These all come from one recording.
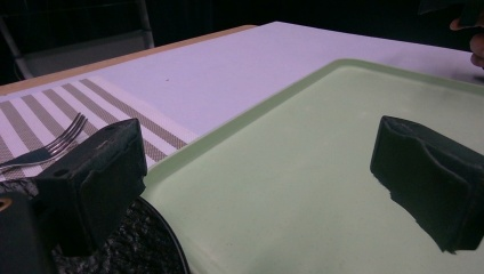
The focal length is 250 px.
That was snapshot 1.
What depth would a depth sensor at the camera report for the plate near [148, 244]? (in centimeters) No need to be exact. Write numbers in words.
Thirteen centimetres.
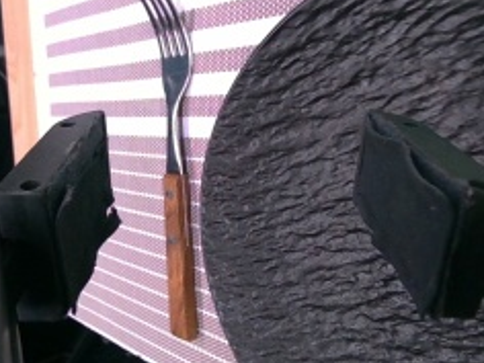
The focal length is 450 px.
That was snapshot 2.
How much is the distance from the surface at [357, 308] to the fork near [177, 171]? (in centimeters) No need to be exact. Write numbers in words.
Twelve centimetres.
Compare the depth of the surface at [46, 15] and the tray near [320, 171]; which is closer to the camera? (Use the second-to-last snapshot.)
The tray near [320, 171].
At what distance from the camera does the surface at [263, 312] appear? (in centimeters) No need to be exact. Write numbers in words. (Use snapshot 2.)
Twenty-one centimetres.
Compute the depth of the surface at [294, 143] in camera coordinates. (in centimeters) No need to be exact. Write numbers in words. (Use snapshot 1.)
Twenty-three centimetres.
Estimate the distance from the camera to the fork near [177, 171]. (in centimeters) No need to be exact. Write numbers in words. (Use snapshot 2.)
Twenty-five centimetres.
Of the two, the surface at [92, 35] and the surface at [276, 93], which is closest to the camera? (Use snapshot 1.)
The surface at [276, 93].
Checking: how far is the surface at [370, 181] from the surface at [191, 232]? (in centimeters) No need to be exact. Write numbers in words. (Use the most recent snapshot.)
Seventeen centimetres.
